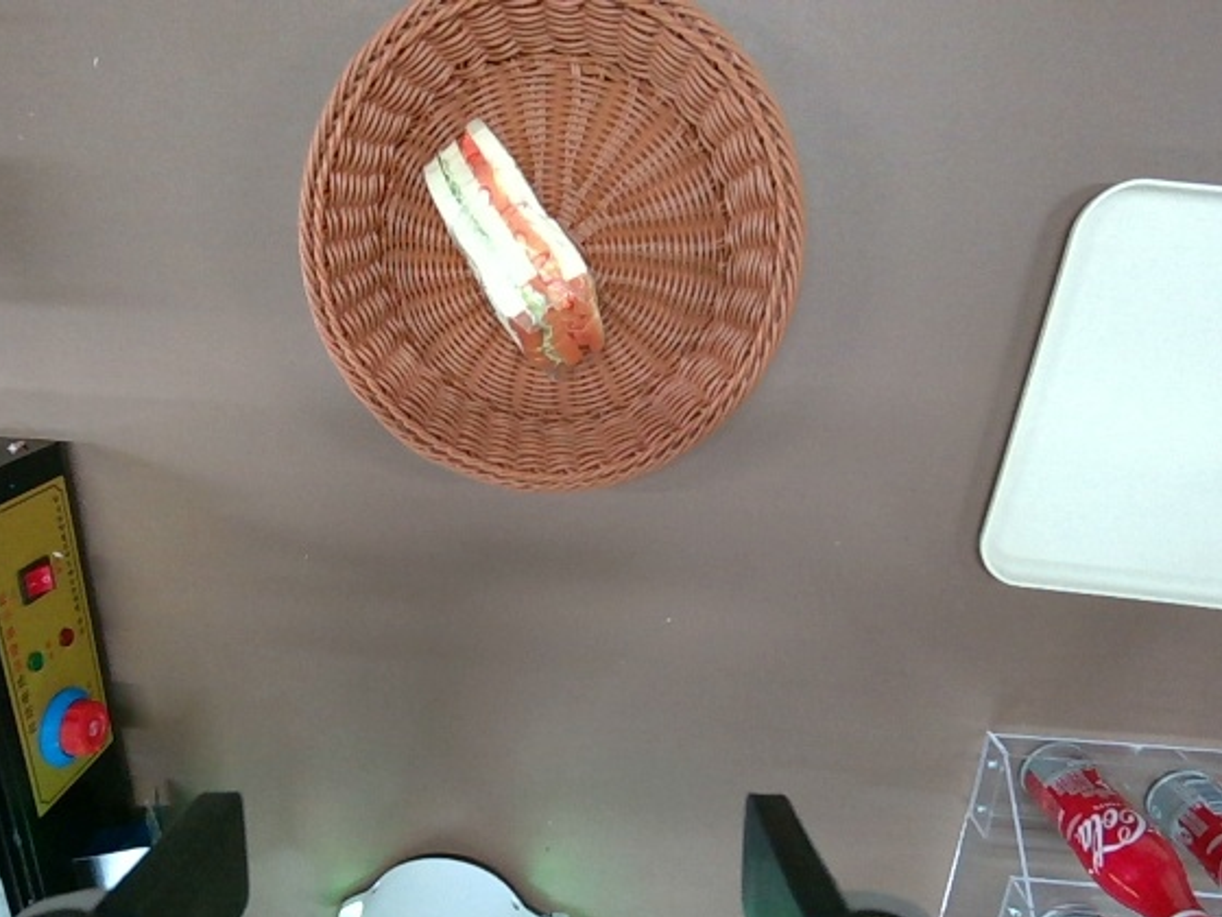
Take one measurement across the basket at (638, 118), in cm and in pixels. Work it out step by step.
Real size ≈ 29.1 cm
Edge pixels: (300, 245), (799, 245)
Apparent size = 799 − 300 = 499 px
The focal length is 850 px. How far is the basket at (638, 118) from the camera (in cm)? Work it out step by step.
Depth = focal length × real size / apparent size = 850 × 29.1 / 499 = 49.6 cm
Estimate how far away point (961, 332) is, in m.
0.539
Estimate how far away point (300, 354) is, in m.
0.578
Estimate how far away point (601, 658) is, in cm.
64.8
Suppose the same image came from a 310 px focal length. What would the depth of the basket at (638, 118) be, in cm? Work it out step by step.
Depth = focal length × real size / apparent size = 310 × 29.1 / 499 = 18.1 cm
